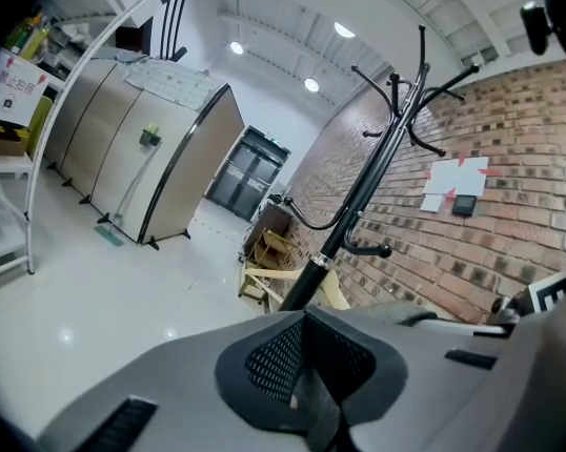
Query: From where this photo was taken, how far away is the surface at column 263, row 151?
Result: It's roughly 200 in from the lens.
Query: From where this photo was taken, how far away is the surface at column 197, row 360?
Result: It's roughly 2 in from the lens.
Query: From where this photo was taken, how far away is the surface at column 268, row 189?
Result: It's roughly 207 in from the lens.
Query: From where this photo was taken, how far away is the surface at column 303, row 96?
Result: It's roughly 184 in from the lens.
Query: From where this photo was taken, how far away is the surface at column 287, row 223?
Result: It's roughly 91 in from the lens.
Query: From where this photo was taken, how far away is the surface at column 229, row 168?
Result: It's roughly 199 in from the lens.
